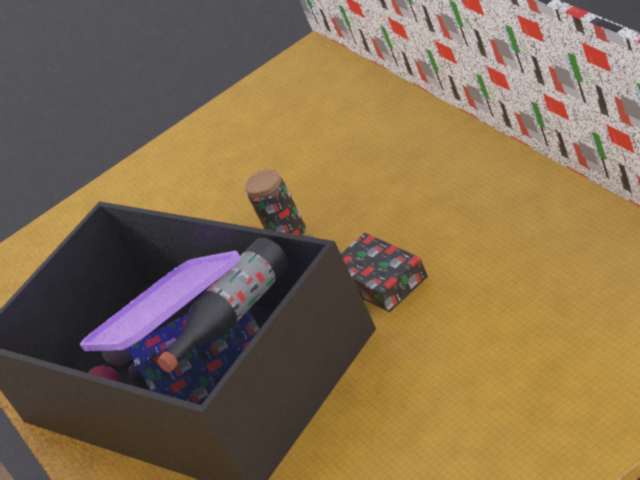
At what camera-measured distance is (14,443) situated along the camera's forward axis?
13.548 feet

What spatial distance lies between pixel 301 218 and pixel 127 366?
456mm

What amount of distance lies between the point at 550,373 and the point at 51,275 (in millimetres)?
991

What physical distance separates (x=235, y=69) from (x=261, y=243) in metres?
2.887

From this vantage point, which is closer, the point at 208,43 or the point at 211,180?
the point at 211,180

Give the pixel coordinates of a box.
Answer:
[383,271]

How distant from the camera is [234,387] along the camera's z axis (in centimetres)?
228.1

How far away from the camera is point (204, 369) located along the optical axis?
8.323 feet

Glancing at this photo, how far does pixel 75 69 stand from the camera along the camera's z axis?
577.6 centimetres

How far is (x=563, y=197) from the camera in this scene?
2650 mm

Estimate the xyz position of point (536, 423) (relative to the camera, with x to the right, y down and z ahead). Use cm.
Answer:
(34.6, 29.3, 225.8)

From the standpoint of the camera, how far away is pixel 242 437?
2313 mm

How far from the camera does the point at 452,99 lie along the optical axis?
2987 millimetres

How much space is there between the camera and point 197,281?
2.510m

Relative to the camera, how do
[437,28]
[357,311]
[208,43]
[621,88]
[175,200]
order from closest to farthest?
[621,88] → [357,311] → [437,28] → [175,200] → [208,43]

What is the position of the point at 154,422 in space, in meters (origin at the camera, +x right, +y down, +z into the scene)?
(-0.277, 0.306, 2.367)

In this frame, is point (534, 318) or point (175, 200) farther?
point (175, 200)

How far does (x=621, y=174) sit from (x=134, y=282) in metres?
1.010

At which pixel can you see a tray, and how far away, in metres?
(159, 302), 2.553 metres
